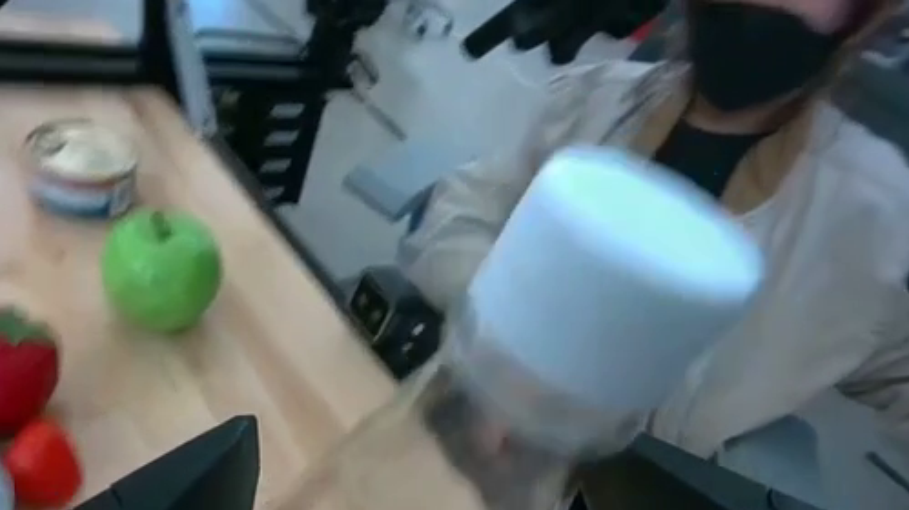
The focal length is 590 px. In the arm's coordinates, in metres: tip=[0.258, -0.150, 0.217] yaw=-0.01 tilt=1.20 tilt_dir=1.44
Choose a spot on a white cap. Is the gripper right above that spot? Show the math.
White cap: pixel (611, 274)
Going straight down, the gripper lands at: (423, 436)
Error right in the picture ≈ 0.003 m
Error up in the picture ≈ -0.013 m (as if seen from straight overhead; perspective puts the point's pixel above the landing spot)
Picture right, in the arm's axes = (cos(yaw), sin(yaw)) = (cos(-0.01), sin(-0.01)) = (1.000, -0.010)
Picture up, in the arm's axes = (-sin(yaw), cos(yaw)) = (0.010, 1.000)
Move = error right × picture right + error up × picture up = 0.003 × (1.000, -0.010) + (-0.013) × (0.010, 1.000) = (0.003, -0.013) m
Goal = tip + move = (0.258, -0.150) + (0.003, -0.013) = (0.261, -0.163) m
Length of the move = √(0.003² + (-0.013)²) = 0.013 m
Lined up (within 0.02 m)? 0.013 < 0.02, so yes
